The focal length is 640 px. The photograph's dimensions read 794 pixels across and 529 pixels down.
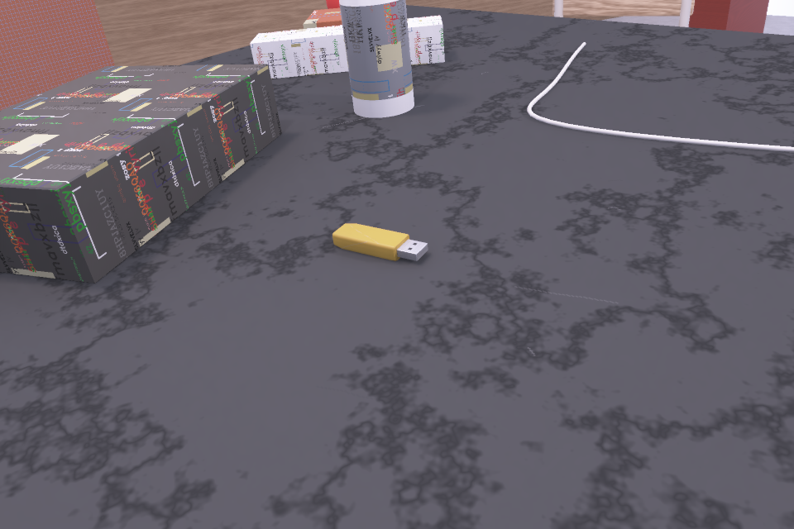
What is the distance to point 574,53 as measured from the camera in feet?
2.073

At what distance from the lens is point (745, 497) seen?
19.8 centimetres

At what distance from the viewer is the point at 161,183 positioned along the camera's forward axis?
15.37 inches

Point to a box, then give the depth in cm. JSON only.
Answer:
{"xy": [121, 160], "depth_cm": 35.8}

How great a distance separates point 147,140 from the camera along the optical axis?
37.6cm

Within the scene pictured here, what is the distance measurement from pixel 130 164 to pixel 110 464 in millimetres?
189

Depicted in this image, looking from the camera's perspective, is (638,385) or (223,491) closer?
(223,491)

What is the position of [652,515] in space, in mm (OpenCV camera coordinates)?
(78, 77, 196)

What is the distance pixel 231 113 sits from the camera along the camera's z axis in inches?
17.87

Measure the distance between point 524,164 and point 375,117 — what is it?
15.9cm

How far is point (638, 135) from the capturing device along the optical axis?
0.442 metres

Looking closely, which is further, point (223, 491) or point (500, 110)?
point (500, 110)

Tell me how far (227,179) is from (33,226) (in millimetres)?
142

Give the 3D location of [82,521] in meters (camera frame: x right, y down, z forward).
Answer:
(-0.105, 0.086, 0.215)

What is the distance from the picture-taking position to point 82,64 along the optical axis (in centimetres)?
216.0

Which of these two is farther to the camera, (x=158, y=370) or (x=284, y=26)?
(x=284, y=26)

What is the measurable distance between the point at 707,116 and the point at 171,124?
1.220ft

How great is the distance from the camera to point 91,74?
520mm
